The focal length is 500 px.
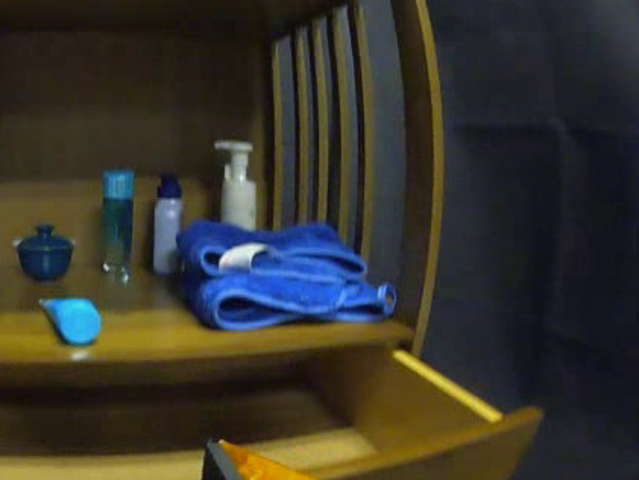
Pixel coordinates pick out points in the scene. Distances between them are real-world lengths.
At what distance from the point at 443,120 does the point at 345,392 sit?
718mm

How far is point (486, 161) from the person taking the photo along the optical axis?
2.980 ft

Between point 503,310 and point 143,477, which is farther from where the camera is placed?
point 503,310

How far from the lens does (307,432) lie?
0.440 meters

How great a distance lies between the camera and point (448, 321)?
3.208 feet

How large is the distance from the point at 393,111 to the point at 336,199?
572mm

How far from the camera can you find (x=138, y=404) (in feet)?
1.459

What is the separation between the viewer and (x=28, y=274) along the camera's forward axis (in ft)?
1.590

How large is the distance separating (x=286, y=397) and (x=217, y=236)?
0.677ft

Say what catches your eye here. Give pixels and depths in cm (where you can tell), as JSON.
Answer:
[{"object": "small dark blue lidded pot", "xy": [44, 254], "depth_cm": 47.3}, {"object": "pump bottle", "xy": [237, 184], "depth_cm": 59.6}, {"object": "small white bottle", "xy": [167, 227]}, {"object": "folded blue towel", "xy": [286, 260], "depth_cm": 43.7}]

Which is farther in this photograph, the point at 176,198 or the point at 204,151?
the point at 204,151

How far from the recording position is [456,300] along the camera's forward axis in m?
0.968

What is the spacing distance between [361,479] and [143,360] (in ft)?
0.577

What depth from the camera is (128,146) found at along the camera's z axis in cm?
60.7

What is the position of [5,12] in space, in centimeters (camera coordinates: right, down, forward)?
(-32.4, -31.3, 43.3)

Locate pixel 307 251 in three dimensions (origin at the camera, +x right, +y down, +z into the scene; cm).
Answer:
(-1.1, 1.2, 45.4)

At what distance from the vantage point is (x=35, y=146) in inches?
21.56
